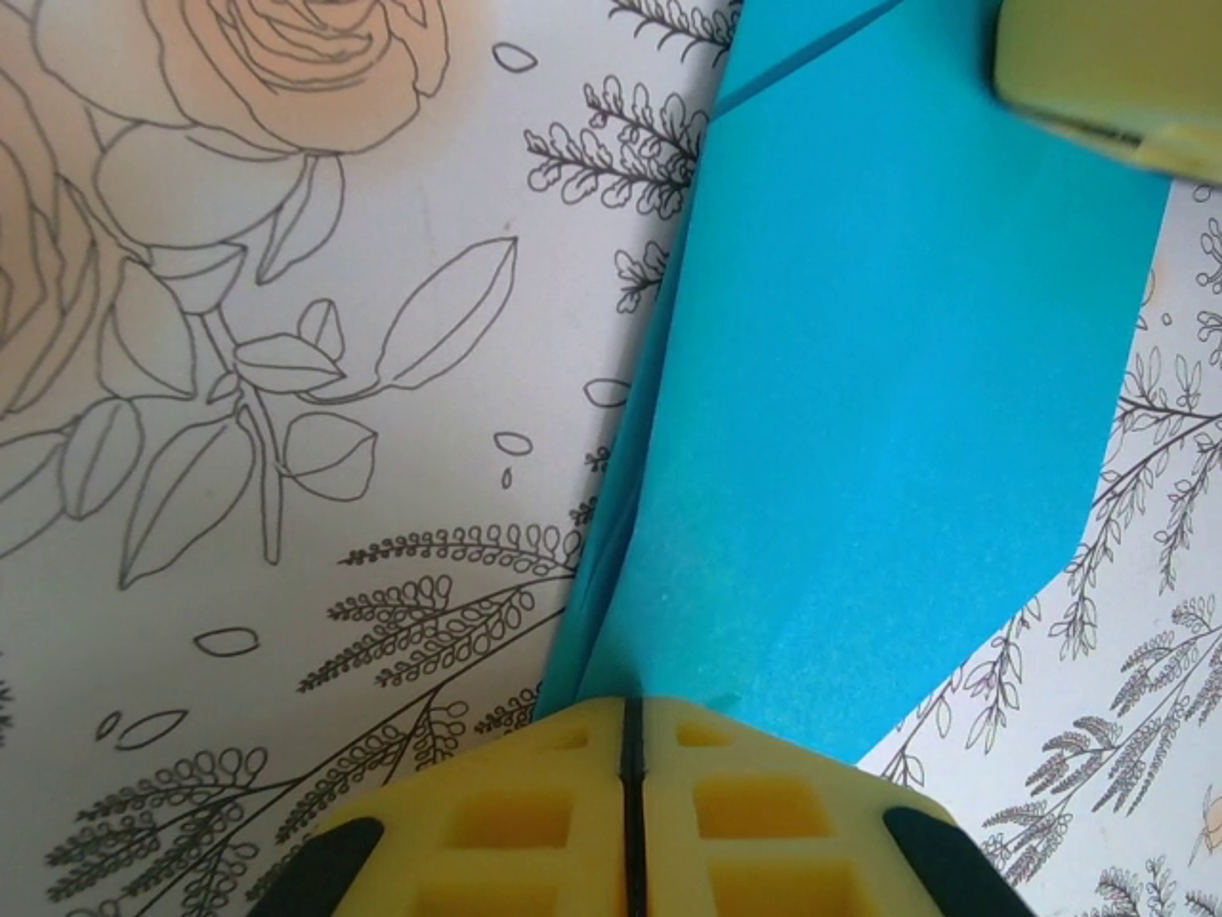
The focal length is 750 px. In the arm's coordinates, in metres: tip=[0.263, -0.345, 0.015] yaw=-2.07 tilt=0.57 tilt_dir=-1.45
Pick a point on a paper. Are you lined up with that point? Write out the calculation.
Paper: pixel (860, 421)
Where the gripper would land: (626, 726)
Offset right in the image ≈ 0.035 m
Offset up in the image ≈ 0.038 m
Image right, in the arm's axes = (cos(yaw), sin(yaw)) = (cos(-2.07), sin(-2.07)) = (-0.479, -0.878)
Image up, in the arm's axes = (-sin(yaw), cos(yaw)) = (0.878, -0.479)
Move = offset right × image right + offset up × image up = 0.035 × (-0.479, -0.878) + 0.038 × (0.878, -0.479) = (0.017, -0.049) m
Goal = tip + move = (0.263, -0.345) + (0.017, -0.049) = (0.280, -0.394) m
Distance to move = √(0.017² + (-0.049)²) = 0.052 m
Lined up (within 0.02 m)? 0.052 ≥ 0.02, so no
